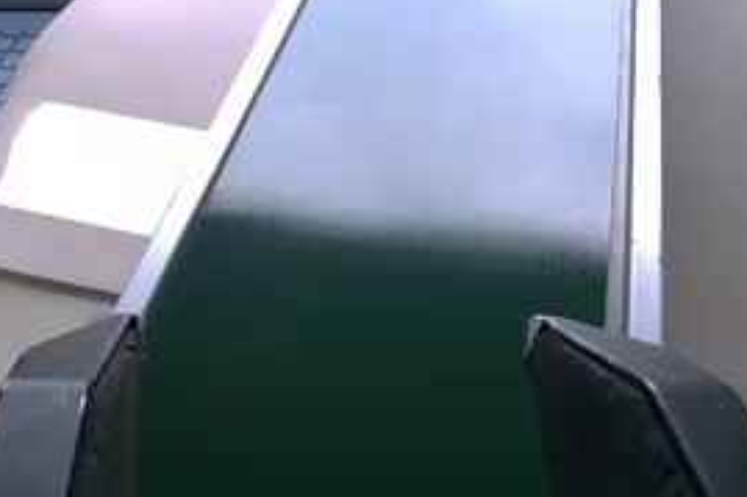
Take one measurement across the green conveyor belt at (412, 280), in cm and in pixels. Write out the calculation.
Actual span: about 7.3 cm
Edge pixels: (167, 262), (607, 295)
Apparent span = sqrt((607 - 167)^2 + (295 - 262)^2) = 441 px
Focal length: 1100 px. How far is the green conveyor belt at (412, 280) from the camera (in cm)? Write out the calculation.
Depth = focal length * actual span / apparent span = 1100 * 7.3 / 441 = 18.2 cm
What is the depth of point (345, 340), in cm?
17.3
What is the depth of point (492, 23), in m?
0.233
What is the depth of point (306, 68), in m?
0.232
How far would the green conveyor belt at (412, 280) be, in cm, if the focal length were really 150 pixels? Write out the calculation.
Depth = focal length * actual span / apparent span = 150 * 7.3 / 441 = 2.5 cm
